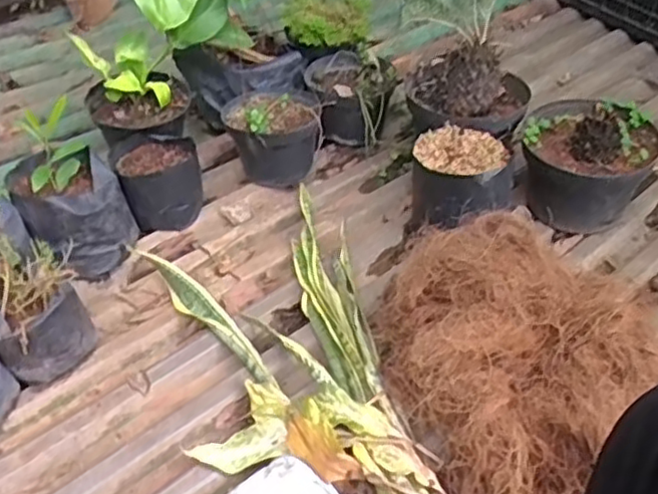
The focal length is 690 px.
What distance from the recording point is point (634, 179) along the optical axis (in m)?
1.02

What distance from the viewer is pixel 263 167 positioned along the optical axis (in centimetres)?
114.4

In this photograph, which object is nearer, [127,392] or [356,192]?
[127,392]

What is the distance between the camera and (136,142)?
1111 millimetres

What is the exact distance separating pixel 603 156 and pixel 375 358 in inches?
18.91

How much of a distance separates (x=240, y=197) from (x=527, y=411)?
0.61 meters

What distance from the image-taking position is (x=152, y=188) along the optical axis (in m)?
1.06

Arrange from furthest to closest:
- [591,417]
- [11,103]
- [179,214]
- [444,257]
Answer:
[11,103] > [179,214] > [444,257] > [591,417]

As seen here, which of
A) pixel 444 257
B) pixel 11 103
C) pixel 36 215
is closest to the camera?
pixel 444 257

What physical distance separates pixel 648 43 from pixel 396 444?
1273 millimetres

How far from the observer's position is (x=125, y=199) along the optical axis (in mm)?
1040

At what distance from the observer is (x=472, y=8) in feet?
3.55

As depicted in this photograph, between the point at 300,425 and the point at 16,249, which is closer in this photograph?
the point at 300,425

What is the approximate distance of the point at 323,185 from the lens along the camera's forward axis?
1.22 meters

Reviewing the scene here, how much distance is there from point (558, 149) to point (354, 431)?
567 millimetres

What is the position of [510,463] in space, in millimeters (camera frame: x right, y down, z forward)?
(194, 231, 725)

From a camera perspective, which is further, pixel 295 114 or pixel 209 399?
pixel 295 114

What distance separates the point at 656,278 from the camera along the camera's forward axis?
102.8cm

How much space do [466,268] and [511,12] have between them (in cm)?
119.8

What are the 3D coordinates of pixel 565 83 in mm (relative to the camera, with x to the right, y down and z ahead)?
(528, -365, 1508)

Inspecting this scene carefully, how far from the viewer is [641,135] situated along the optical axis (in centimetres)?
104.5

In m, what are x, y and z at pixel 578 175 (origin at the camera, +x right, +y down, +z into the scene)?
(0.372, -0.107, 1.006)

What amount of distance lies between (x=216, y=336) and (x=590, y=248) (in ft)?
1.95
